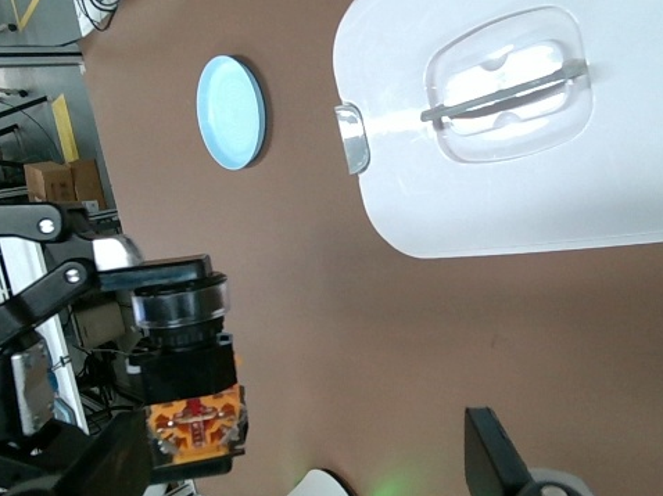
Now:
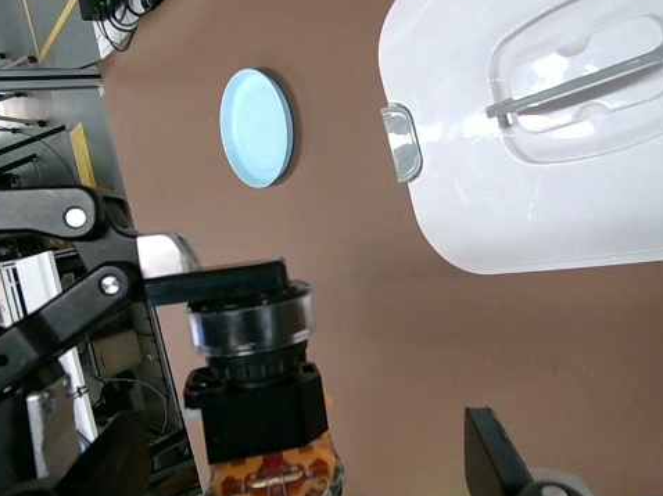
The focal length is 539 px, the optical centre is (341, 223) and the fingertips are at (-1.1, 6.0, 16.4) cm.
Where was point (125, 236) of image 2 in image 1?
[85, 239]
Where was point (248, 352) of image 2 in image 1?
[177, 325]
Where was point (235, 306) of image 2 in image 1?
[167, 292]
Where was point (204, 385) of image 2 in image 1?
[146, 350]
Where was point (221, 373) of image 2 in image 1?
[156, 340]
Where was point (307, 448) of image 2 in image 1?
[219, 395]
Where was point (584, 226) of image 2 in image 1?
[502, 219]
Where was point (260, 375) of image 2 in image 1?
[184, 342]
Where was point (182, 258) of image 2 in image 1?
[127, 256]
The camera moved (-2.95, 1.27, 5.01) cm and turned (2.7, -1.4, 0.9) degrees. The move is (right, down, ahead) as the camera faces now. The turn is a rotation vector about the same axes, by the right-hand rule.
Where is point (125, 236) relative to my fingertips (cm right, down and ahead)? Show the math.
In image 1: (85, 239)
Lens distortion: small
Without the rotation = (85, 239) rotated by (-2.7, 1.4, -0.9) degrees = (101, 268)
Shift in y = 268 - 236 = 32 px
Pixels from centre = 268 - 223 = 45 px
Depth = (focal length * move down - pixels from centre * move ahead) / shift = (539 * 1.27 - 45 * 5.01) / 32 = (684.53 - 225.45) / 32 = 459.08 / 32 = 14.3 cm
Right of the camera = (x - centre x) * depth / focal length = (125 - 341) * 14.3 / 539 = -5.7 cm
Down from the camera = (y - centre y) * depth / focal length = (236 - 223) * 14.3 / 539 = 0.3 cm
From the fingertips = (right, down, depth) - fingertips = (-5.7, 0.3, 14.3) - (-1.1, 6.0, 16.4) = (-4.6, -5.7, -2.1) cm
Would closing now pinch that exact spot? no
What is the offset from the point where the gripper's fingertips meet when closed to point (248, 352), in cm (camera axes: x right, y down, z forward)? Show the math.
In image 1: (177, 325)
Lens distortion: small
Without the rotation = (177, 325) rotated by (-2.7, 1.4, -0.9) degrees = (192, 353)
Shift in x = 192 - 248 = -56 px
Pixels from centre = 192 - 341 = -149 px
Depth = (focal length * move right - pixels from centre * move ahead) / shift = (539 * (-2.95) - (-149) * 5.01) / (-56) = (-1590.05 - (-746.49)) / (-56) = -843.56 / (-56) = 15.1 cm
Right of the camera = (x - centre x) * depth / focal length = (248 - 341) * 15.1 / 539 = -2.6 cm
Down from the camera = (y - centre y) * depth / focal length = (352 - 223) * 15.1 / 539 = 3.6 cm
From the fingertips = (right, down, depth) - fingertips = (-2.6, 3.6, 15.1) - (-1.1, 6.0, 16.4) = (-1.5, -2.4, -1.3) cm
Would closing now pinch that exact spot? no
